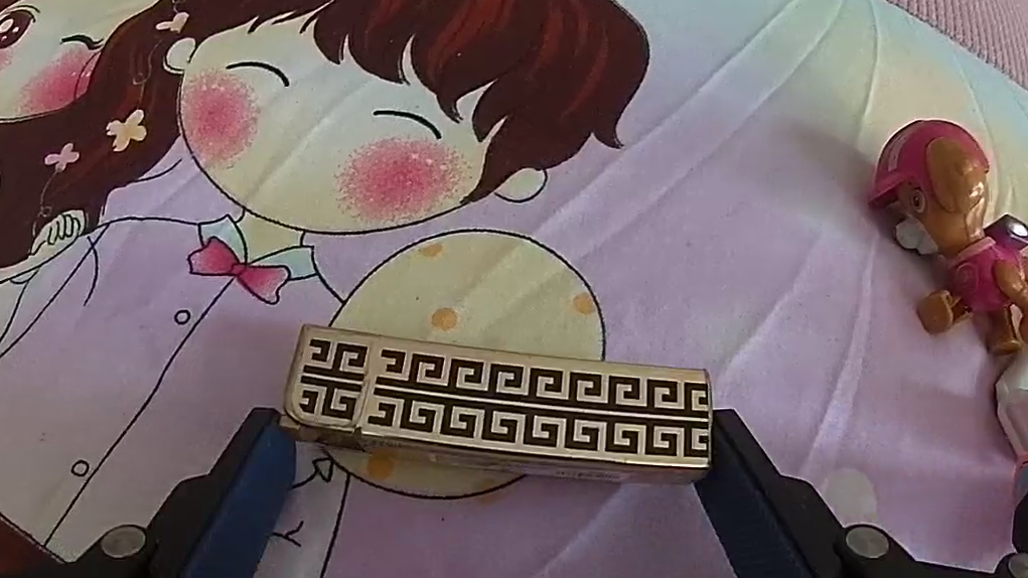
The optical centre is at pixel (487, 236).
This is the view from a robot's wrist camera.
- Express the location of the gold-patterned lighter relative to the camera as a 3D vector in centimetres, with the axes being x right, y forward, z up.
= -2.3, 10.7, -2.4
